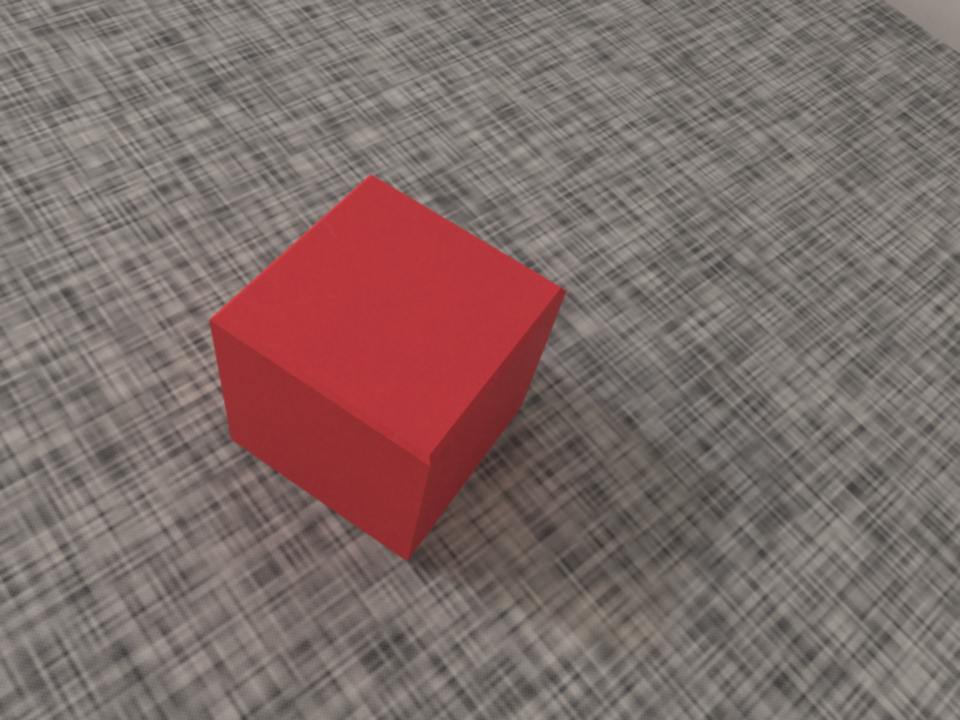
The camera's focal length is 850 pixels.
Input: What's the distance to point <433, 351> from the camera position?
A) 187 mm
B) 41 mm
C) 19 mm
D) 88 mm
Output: A
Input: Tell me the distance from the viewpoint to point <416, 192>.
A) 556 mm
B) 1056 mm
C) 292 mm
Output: C
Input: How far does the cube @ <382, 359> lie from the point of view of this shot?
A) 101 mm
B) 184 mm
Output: B
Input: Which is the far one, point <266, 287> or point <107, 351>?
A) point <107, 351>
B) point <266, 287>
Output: A
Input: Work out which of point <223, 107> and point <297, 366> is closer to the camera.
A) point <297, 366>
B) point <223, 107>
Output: A
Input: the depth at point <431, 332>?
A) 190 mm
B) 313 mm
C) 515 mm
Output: A
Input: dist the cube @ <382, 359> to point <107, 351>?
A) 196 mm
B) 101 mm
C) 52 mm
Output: B
